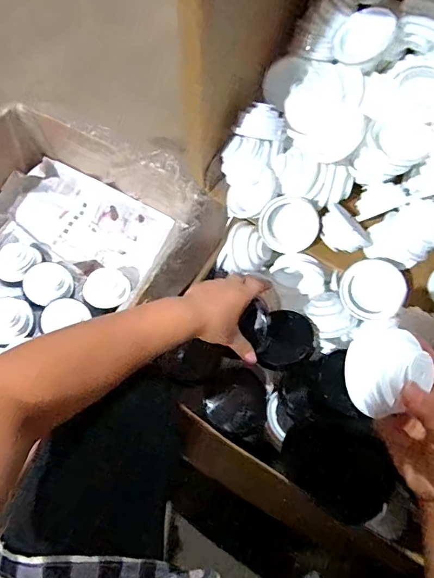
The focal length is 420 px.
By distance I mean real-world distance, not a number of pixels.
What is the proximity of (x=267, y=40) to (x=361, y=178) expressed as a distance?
0.246 meters

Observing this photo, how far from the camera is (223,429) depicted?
1.793 feet

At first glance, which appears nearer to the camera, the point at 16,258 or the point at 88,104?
the point at 16,258

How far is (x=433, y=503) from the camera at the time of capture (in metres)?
0.331

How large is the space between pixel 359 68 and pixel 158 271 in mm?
397

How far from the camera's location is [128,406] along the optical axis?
54.8cm

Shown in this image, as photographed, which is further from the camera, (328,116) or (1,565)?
(328,116)

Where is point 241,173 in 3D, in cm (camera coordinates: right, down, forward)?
(3.6, -17.3, 61.9)

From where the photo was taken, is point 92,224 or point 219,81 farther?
point 92,224

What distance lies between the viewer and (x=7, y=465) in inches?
12.18

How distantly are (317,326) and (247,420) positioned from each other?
0.521 ft

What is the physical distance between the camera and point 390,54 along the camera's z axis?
599 mm

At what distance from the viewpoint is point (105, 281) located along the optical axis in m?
0.763

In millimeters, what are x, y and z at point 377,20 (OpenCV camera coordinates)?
(214, -358, 552)

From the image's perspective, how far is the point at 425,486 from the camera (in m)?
0.338

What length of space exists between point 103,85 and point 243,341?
1100mm

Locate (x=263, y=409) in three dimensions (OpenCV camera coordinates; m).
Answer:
(0.062, 0.160, 0.553)

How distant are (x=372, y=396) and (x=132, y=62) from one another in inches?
50.79

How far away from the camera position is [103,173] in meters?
0.807

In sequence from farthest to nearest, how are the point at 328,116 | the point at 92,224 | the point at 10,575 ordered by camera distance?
the point at 92,224 > the point at 328,116 > the point at 10,575

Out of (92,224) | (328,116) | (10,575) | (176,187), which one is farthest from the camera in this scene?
(92,224)

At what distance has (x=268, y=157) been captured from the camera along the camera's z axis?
1.990 ft

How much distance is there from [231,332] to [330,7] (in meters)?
0.476
